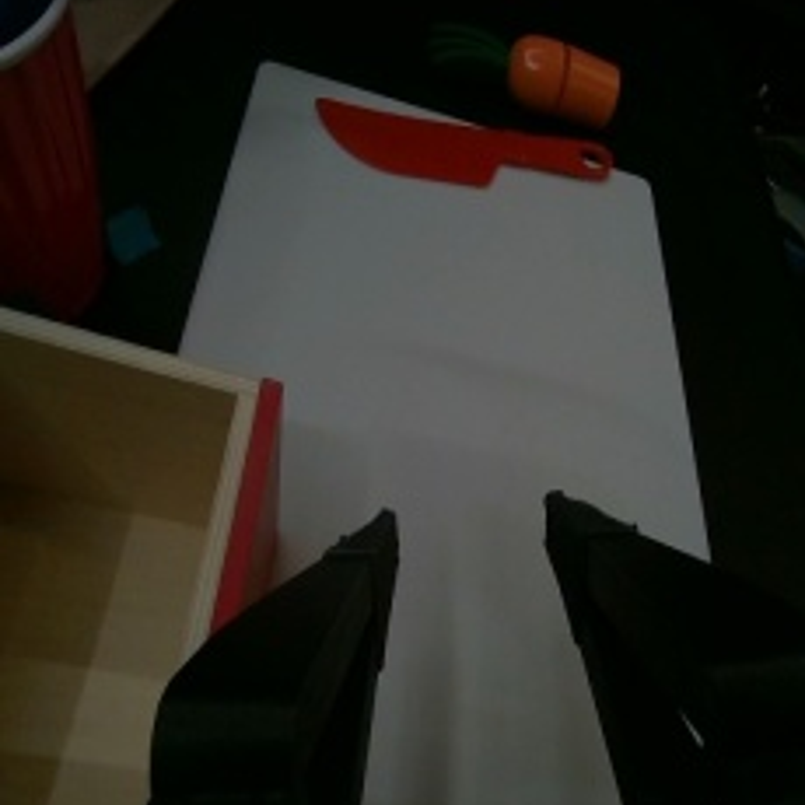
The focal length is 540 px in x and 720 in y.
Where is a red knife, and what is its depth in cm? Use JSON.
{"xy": [393, 141], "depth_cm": 31.8}
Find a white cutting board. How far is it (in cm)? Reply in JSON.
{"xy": [449, 358], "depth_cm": 27.3}
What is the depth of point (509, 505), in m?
0.250
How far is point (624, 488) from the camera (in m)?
0.270
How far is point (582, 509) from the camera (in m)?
0.132
